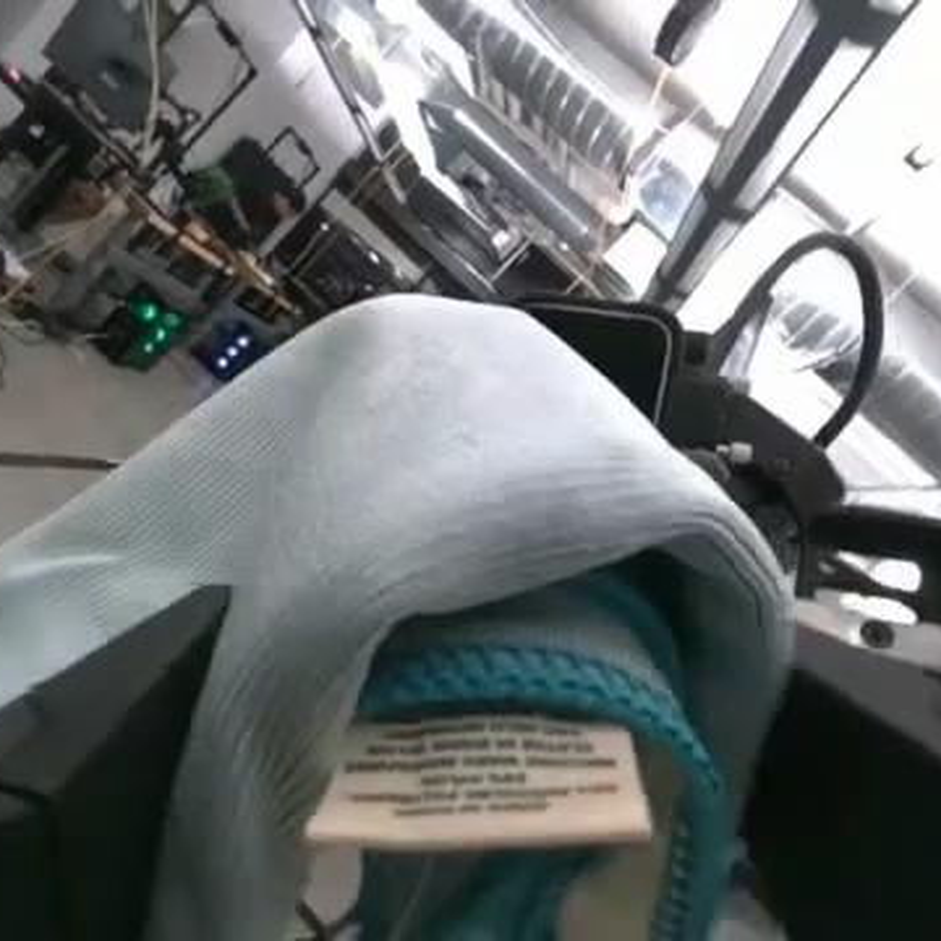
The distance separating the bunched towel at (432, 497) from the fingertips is 3.6 cm.
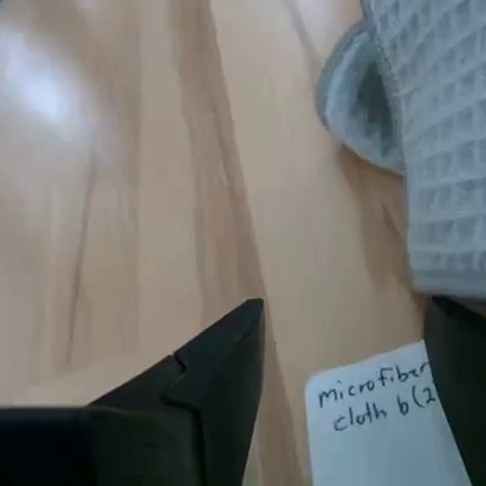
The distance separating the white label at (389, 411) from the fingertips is 3.2 cm.
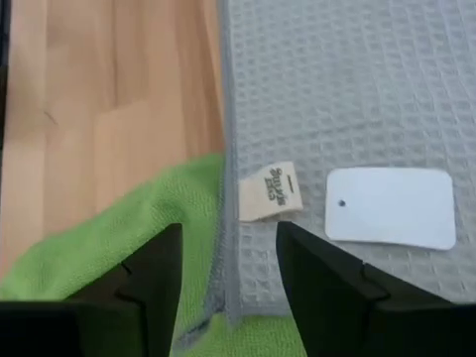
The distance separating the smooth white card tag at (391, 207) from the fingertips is 9.4 cm.
